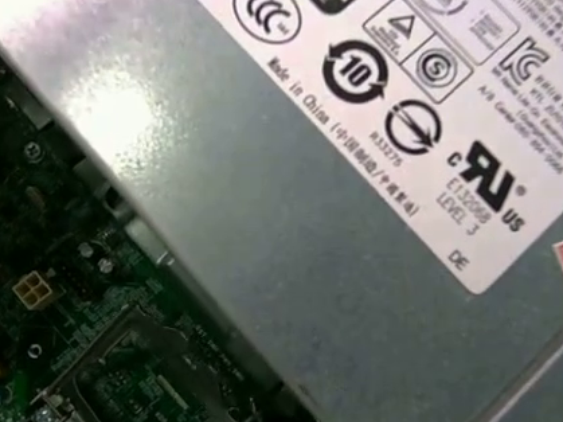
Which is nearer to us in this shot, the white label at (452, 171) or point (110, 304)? the white label at (452, 171)
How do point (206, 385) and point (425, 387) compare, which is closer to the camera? point (425, 387)
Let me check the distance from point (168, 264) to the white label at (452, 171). 15.2 centimeters
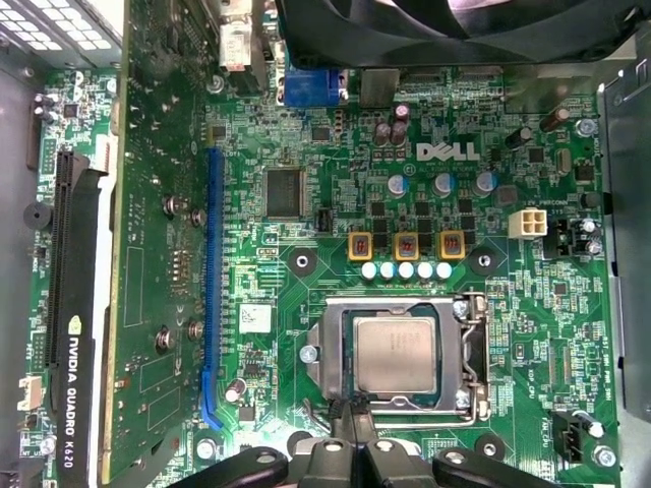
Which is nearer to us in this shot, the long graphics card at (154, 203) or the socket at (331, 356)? the long graphics card
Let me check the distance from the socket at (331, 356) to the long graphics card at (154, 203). 8.8 centimeters
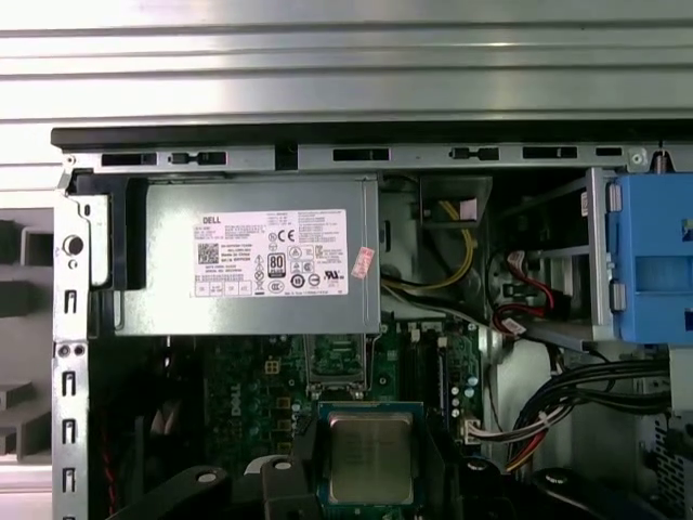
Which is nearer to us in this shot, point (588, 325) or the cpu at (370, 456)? the cpu at (370, 456)
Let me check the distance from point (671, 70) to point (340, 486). 44.4 centimeters
